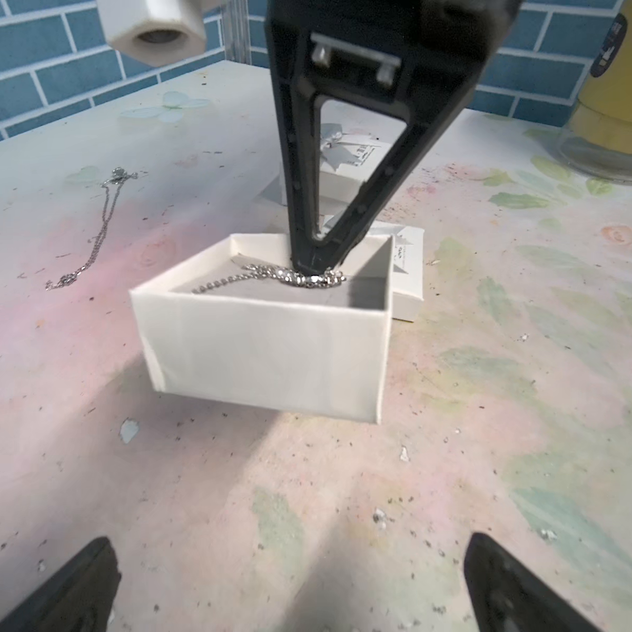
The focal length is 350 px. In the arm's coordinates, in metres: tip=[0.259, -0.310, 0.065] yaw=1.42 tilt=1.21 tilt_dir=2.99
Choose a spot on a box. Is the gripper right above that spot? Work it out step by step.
Box: pixel (272, 351)
Going straight down, the gripper lands at: (287, 584)
Gap right in the image: about -0.004 m
Gap up in the image: about 0.029 m
Image right, in the arm's axes = (cos(yaw), sin(yaw)) = (cos(1.42), sin(1.42)) = (0.150, 0.989)
Image up, in the arm's axes = (-sin(yaw), cos(yaw)) = (-0.989, 0.150)
Move = gap right * image right + gap up * image up = -0.004 * (0.150, 0.989) + 0.029 * (-0.989, 0.150) = (-0.029, 0.000) m
Target = tip + move = (0.259, -0.310) + (-0.029, 0.000) = (0.230, -0.310) m
Distance to move = sqrt((-0.029)^2 + 0.000^2) = 0.029 m
Lined up (within 0.02 m)? 0.029 >= 0.02, so no
